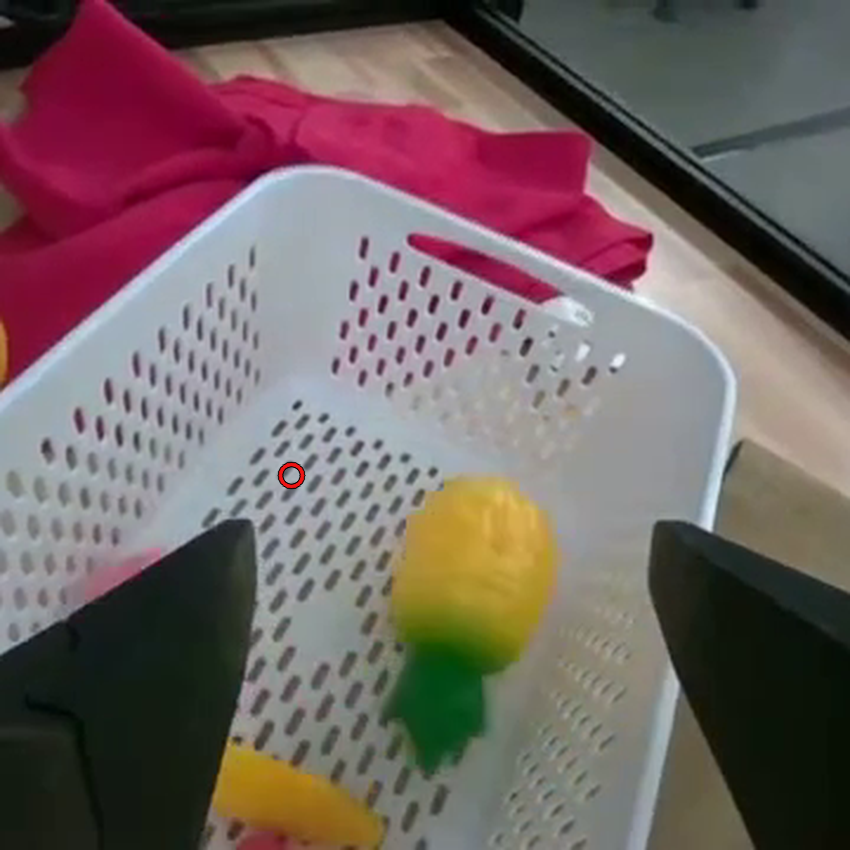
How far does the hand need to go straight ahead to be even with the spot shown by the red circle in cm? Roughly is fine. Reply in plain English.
The spot shown by the red circle is 14 centimeters ahead.
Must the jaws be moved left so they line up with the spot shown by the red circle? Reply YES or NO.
YES
